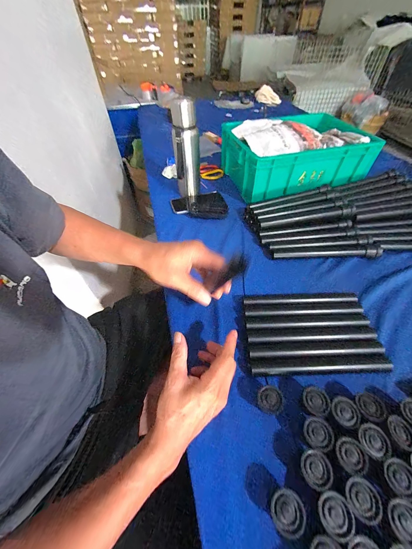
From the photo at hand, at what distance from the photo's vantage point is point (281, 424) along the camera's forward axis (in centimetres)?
29.5

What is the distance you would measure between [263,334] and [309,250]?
10.04 inches

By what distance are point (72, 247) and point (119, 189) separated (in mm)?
1101

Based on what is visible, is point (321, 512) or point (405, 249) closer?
point (321, 512)

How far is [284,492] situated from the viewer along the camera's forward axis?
23.7 centimetres

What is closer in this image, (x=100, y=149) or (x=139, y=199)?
(x=100, y=149)

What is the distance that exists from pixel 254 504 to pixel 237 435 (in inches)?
2.66

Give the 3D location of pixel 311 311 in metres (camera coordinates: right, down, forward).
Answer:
(0.198, 0.069, 0.399)

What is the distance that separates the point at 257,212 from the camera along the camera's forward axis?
0.567 m

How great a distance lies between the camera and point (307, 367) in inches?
13.17

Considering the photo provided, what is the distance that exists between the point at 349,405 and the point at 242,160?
60.7 centimetres

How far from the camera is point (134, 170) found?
1.275 meters

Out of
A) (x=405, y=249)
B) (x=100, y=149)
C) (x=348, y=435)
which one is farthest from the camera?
(x=100, y=149)

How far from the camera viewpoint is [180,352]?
11.30 inches

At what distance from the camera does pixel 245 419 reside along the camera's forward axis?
309 mm

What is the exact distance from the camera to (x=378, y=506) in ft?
0.745

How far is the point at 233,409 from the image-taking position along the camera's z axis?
1.045 feet

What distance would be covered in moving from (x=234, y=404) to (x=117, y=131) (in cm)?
180.1

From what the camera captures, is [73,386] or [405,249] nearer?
[73,386]

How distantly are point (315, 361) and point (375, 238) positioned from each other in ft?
1.257

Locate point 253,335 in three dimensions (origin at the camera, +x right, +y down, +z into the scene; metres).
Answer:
(0.083, 0.106, 0.370)

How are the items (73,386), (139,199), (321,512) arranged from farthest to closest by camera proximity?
(139,199), (73,386), (321,512)

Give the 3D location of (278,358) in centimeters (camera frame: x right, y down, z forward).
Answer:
(11.6, 13.5, 34.3)
